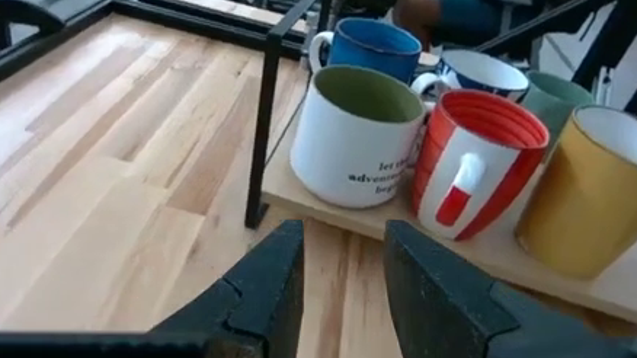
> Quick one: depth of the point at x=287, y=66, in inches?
around 27.7 in
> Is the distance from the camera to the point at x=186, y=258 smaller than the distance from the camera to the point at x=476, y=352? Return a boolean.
false
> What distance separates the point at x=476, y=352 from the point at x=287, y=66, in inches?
around 26.5 in
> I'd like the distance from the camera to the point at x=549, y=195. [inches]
around 15.0 in
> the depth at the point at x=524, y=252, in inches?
around 16.2 in
